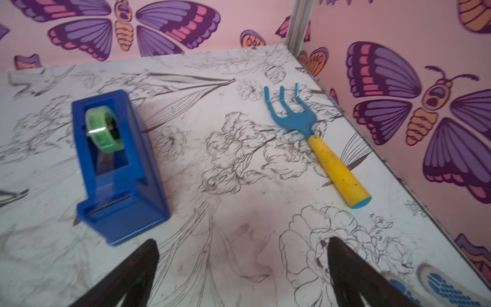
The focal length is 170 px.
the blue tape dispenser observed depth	147mm
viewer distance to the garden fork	275mm
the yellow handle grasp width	22mm
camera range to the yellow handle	199mm
